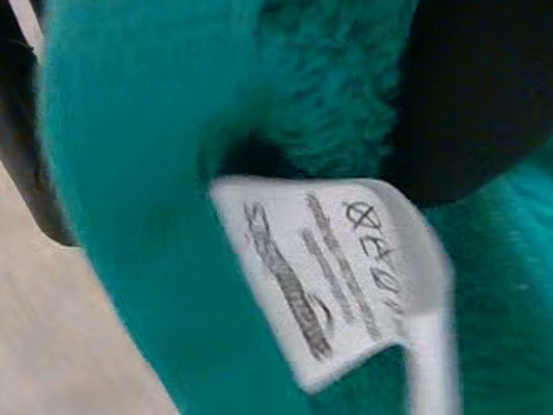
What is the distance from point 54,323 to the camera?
58.7 centimetres

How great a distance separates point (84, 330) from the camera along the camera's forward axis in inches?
23.48

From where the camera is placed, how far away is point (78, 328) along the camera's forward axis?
0.594 metres

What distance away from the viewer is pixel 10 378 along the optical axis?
58.0 centimetres

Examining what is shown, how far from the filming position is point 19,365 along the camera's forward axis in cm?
58.1

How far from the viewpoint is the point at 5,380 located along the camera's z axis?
1.897 ft

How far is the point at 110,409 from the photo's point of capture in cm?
61.2
